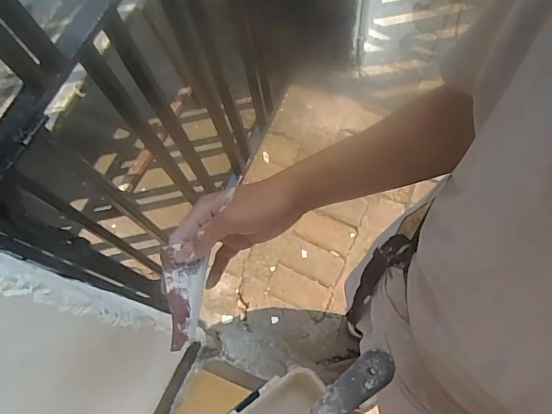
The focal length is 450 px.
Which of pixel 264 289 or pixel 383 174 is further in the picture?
pixel 264 289

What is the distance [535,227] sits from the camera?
0.24 meters

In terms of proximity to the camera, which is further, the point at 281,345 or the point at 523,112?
the point at 281,345

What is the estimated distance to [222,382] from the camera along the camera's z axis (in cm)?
119.5

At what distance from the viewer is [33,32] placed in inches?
23.47

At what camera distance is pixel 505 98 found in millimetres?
283

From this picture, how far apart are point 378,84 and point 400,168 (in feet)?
4.29

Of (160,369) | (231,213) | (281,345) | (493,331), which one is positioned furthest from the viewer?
(281,345)

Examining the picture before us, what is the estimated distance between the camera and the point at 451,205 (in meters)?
0.36

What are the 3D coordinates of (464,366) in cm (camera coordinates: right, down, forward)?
(15.4, 13.0, 35.5)

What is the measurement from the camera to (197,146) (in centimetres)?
166.1

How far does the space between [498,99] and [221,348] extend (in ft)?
4.17

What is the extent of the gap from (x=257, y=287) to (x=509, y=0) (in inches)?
50.13

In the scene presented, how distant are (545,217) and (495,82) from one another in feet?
0.35

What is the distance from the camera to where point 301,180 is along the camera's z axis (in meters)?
0.45

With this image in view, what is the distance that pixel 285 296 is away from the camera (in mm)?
1487

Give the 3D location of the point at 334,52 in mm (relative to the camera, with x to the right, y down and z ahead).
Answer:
(208, -539, 1546)

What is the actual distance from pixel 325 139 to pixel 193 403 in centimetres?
96.5

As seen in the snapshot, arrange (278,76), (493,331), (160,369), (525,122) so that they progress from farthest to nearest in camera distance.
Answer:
(278,76)
(160,369)
(493,331)
(525,122)

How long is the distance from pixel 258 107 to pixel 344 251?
1.989 ft

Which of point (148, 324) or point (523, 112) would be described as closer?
point (523, 112)

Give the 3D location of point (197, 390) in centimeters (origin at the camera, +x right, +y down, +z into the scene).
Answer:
(-19.0, 45.9, 117.4)

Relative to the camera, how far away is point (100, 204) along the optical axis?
1601mm
